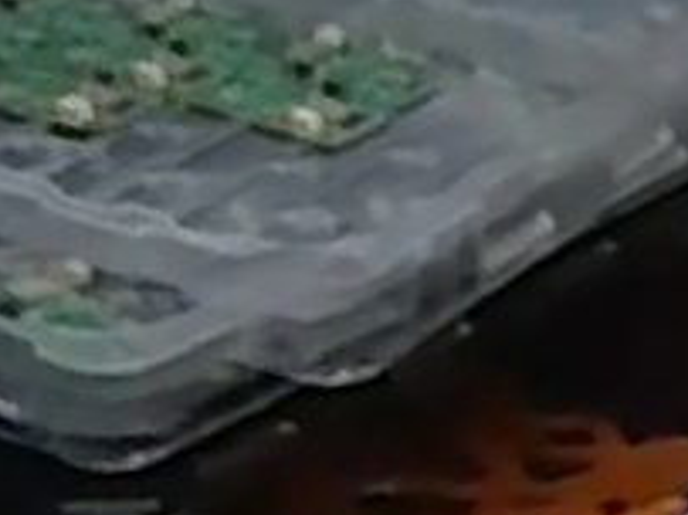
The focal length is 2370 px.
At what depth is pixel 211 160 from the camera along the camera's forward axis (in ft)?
2.74

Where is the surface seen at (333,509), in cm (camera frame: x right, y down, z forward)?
(-0.4, 9.3, 86.9)

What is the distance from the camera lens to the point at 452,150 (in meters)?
0.84

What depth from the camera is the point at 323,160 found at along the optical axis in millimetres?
846

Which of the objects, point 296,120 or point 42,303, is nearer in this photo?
point 42,303

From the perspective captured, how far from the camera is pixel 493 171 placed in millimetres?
778

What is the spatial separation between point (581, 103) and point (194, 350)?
0.29m

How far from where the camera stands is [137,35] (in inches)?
38.06

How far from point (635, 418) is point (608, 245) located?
8.8cm

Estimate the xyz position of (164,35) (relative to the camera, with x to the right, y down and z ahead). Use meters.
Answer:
(-0.072, -0.089, 0.958)

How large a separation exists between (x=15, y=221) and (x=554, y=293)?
23.1cm

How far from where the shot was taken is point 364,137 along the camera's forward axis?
2.823ft

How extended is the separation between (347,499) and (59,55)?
205 mm

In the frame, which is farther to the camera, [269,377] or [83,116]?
[83,116]

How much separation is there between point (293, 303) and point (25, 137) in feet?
0.59

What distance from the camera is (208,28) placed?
0.94 m

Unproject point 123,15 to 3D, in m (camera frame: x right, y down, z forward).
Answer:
(-0.091, -0.100, 0.989)

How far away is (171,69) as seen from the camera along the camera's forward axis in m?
0.92

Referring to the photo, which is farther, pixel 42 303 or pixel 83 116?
pixel 83 116

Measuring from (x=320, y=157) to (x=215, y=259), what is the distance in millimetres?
144

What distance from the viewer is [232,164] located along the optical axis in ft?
2.74
